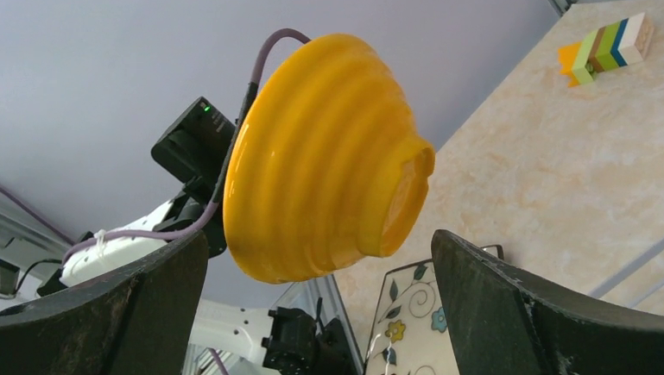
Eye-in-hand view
* **foreground pick, the point at <11, 181> vs the square floral plate @ <417, 321>:** The square floral plate @ <417, 321>
* **Distance (the point at <236, 159>, the bowl @ <318, 158>):** 0.029 meters
* **the bowl @ <318, 158> camera range:** 0.134 meters
* **which farther the point at <469, 128> or the point at <236, 159>:** The point at <469, 128>
* **the point at <166, 315> camera depth:** 0.108 meters
